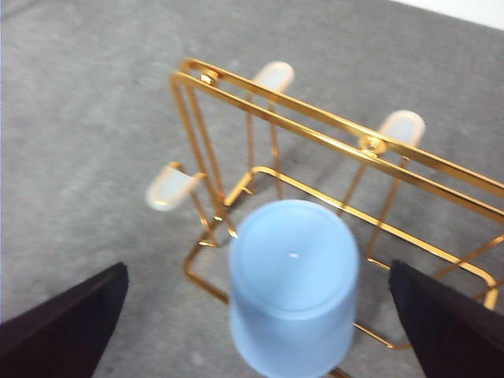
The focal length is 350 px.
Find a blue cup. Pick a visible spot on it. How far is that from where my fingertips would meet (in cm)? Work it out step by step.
Where the fingertips would meet: pixel (261, 273), depth: about 12.3 cm
Blue cup: pixel (294, 255), depth: about 15.6 cm
Ahead = object depth - fingertip depth = 15.6 - 12.3 = 3.3 cm
Right of the fingertips: about 1.5 cm
Down from the fingertips: about 0.0 cm
Distance = sqrt(ahead^2 + right^2 + down^2) = sqrt(3.3^2 + 1.5^2 + 0.0^2) = 3.6 cm
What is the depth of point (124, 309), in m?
0.30
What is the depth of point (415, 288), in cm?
10.3
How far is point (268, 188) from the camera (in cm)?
34.6
